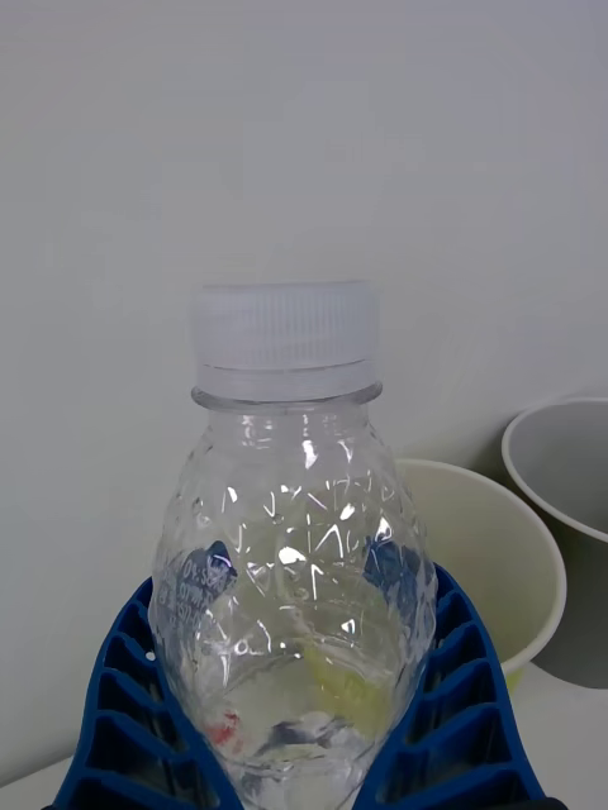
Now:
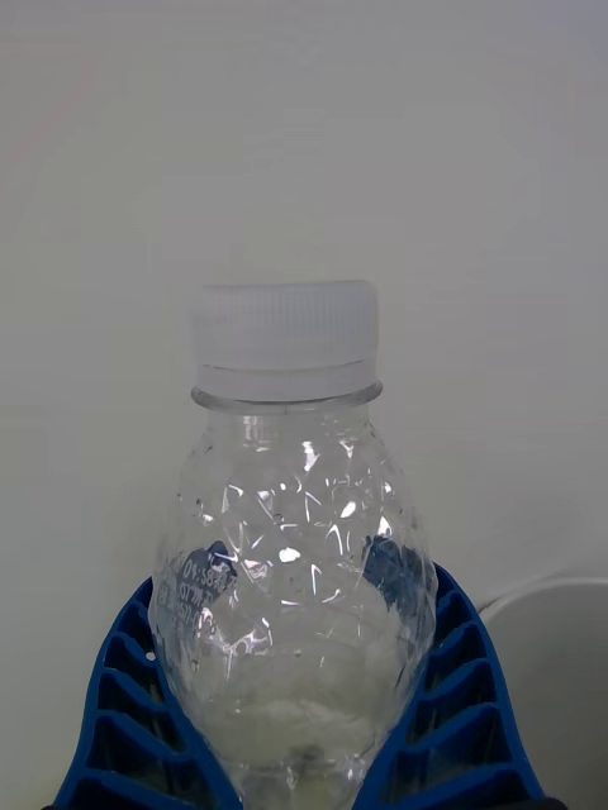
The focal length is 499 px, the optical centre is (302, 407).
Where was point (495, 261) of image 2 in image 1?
[543, 194]
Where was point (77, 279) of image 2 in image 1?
[332, 224]
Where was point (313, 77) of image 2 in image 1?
[451, 100]
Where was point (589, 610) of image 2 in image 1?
[585, 416]
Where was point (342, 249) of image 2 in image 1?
[457, 196]
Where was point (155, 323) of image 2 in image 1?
[363, 244]
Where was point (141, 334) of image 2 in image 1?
[357, 251]
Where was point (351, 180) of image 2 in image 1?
[465, 155]
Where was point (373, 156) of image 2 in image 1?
[478, 139]
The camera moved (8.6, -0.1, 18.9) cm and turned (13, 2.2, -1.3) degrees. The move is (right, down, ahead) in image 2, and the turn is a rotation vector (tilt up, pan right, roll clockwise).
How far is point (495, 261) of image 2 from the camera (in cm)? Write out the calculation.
In image 1: (543, 194)
Lens distortion: small
With the camera's turn undone = (543, 194) rotated by (-13, -2.2, 1.3) degrees = (508, 325)
Disparity in y = 325 - 261 = 64 px
Pixels from centre = 325 - 407 = -82 px
Depth = (focal length × move down - pixels from centre × move ahead) / disparity = (499 × (-0.1) - (-82) × 18.9) / 64 = (-49.9 - (-1549.8)) / 64 = 1499.9 / 64 = 23.4 cm
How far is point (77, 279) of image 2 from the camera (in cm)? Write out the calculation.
In image 1: (332, 224)
Lens distortion: small
With the camera's turn undone = (332, 224) rotated by (-13, -2.2, 1.3) degrees = (314, 345)
Disparity in x = 314 - 77 = 237 px
Pixels from centre = 314 - 302 = 12 px
Depth = (focal length × move right - pixels from centre × move ahead) / disparity = (499 × 8.6 - 12 × 18.9) / 237 = (4291.4 - 226.8) / 237 = 4064.6 / 237 = 17.2 cm
